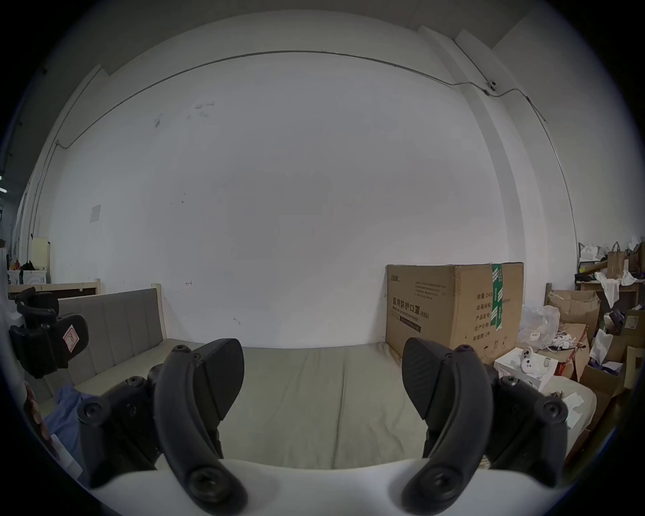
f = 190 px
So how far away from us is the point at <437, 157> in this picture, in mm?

1199

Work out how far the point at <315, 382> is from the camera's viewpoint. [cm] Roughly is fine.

69

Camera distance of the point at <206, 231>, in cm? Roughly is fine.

105

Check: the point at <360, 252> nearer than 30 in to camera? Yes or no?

No.

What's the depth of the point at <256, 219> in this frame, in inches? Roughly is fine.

43

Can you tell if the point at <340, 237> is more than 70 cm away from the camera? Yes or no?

Yes.

